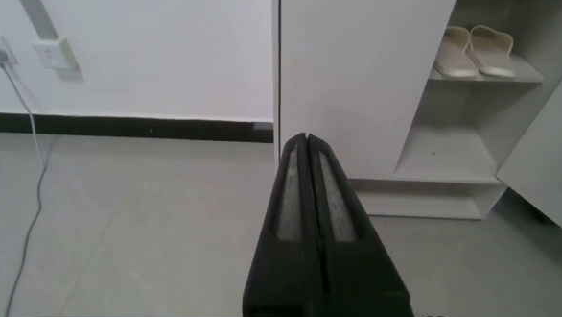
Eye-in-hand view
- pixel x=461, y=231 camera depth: 75 cm
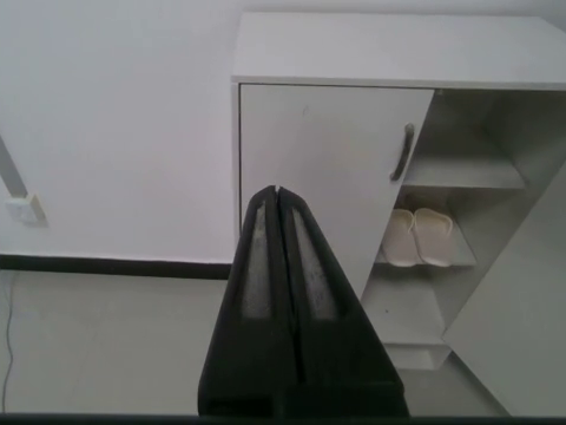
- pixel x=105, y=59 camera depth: 70 cm
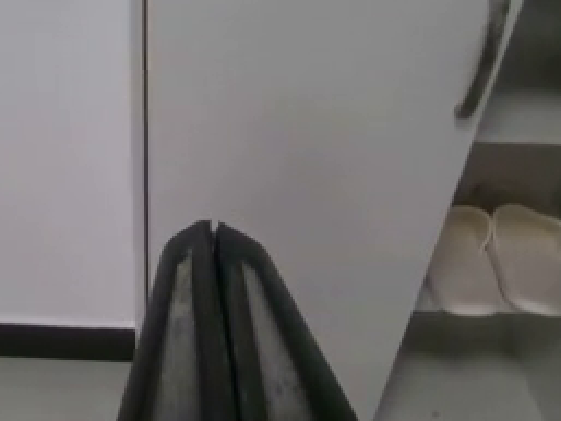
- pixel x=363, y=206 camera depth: 58 cm
